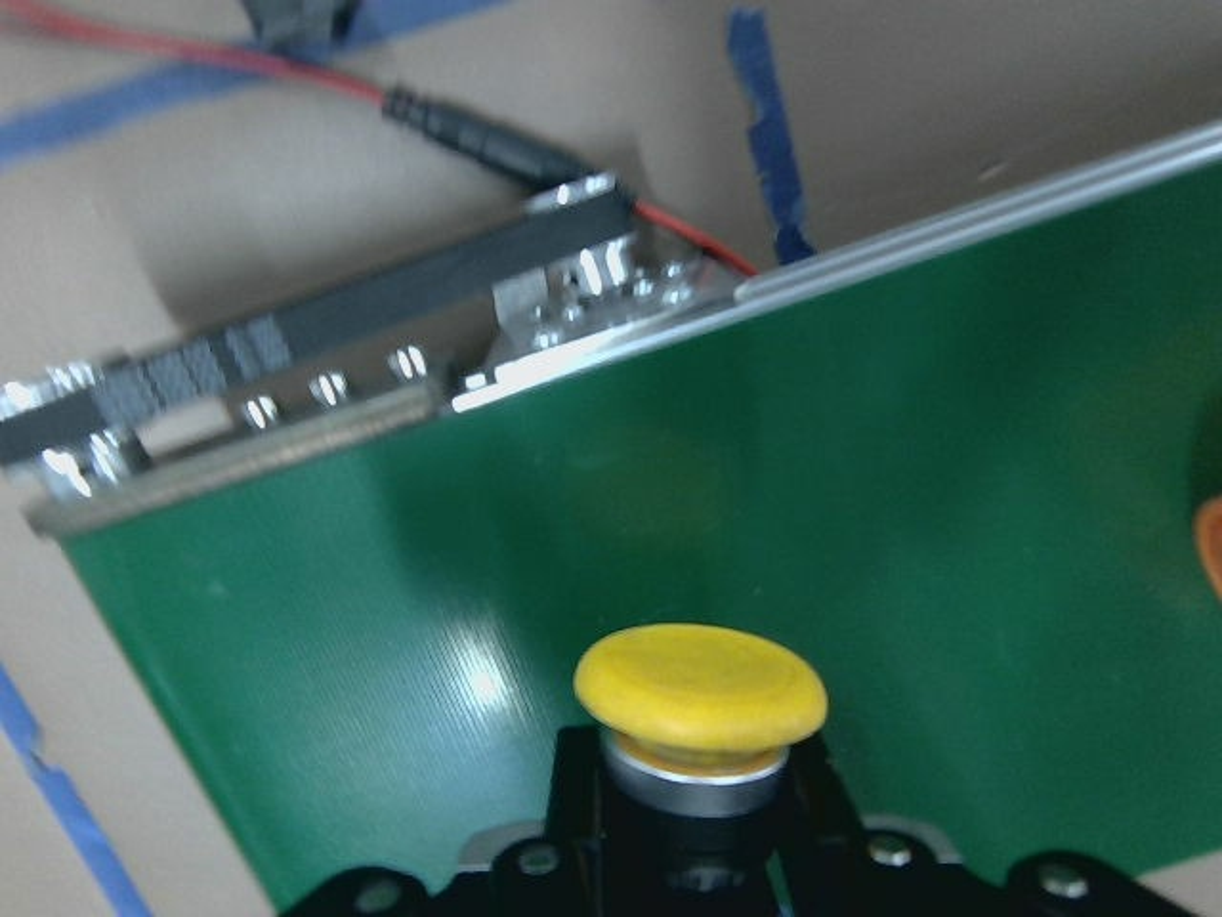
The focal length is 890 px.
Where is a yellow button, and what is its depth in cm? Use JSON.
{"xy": [697, 692], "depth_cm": 13.6}
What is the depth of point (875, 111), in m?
0.21
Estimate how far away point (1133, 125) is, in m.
0.22
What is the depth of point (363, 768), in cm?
17.9
